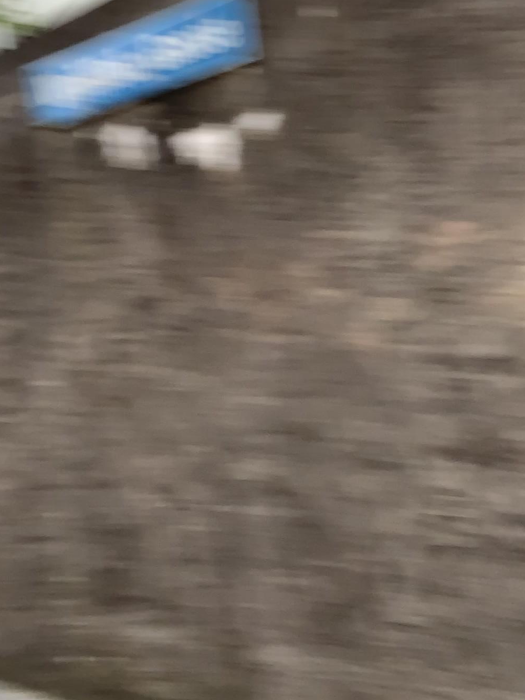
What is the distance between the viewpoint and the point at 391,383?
217 cm

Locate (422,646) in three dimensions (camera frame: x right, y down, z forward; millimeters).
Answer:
(399, 739, 2153)

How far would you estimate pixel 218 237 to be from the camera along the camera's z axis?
2.45 metres

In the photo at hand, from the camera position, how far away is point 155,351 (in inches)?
102

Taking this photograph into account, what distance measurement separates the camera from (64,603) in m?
2.87

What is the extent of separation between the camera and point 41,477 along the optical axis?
291 centimetres

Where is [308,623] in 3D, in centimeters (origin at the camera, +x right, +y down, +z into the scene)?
(13, 74, 234)

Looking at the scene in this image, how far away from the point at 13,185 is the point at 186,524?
1.33m

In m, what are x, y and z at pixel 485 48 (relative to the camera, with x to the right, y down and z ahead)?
(0.53, -0.72, 1.99)

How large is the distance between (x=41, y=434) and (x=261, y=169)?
1.23m

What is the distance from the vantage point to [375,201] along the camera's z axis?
217cm

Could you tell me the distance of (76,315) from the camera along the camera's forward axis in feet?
9.14

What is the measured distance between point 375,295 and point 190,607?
3.64ft

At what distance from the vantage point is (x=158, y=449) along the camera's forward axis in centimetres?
261

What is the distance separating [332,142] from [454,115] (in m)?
0.34

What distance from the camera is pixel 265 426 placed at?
2390mm

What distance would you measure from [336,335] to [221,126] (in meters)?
0.70

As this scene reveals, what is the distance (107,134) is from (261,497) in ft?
4.06
